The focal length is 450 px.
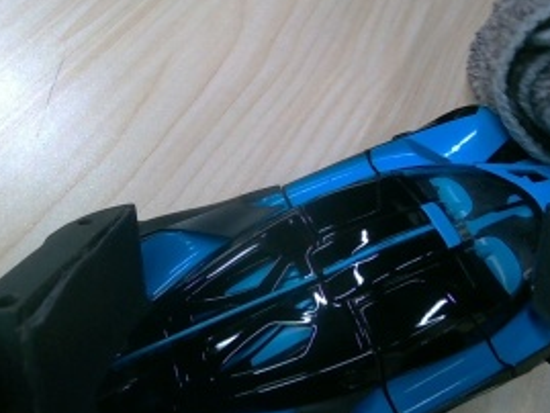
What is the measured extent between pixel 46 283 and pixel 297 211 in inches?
2.24

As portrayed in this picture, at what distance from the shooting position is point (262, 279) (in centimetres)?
9.6

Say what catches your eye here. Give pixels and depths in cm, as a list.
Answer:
- car (342,291): 9.2 cm

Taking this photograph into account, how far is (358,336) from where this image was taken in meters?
0.088

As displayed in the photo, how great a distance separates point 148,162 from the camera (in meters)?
0.151

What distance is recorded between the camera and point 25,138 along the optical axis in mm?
159

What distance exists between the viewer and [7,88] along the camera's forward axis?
173 mm

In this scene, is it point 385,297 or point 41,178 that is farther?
point 41,178

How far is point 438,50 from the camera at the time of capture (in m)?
0.175

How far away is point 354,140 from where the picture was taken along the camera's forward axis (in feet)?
0.501

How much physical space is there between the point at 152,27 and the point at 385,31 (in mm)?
98

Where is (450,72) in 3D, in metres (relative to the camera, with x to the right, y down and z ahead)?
(0.068, -0.052, 0.168)

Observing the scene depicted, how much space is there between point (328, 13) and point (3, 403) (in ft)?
0.588

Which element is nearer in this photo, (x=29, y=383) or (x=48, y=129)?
(x=29, y=383)

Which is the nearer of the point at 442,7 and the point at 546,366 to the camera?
the point at 546,366

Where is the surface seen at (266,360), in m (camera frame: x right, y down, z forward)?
(-0.001, 0.030, 0.088)

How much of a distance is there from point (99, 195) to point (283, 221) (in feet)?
0.236

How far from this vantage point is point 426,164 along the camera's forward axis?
0.116 meters
